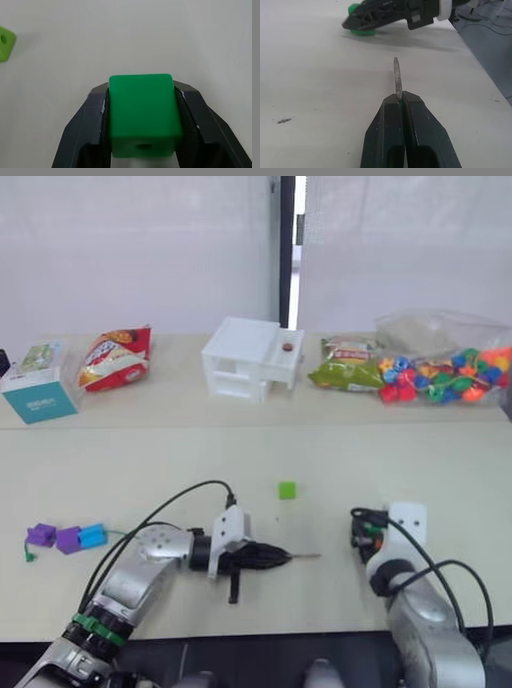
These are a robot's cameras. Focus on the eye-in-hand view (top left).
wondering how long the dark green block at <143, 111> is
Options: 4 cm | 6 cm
4 cm
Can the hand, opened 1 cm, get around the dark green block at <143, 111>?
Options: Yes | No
No
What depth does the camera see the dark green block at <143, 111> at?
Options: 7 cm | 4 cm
7 cm
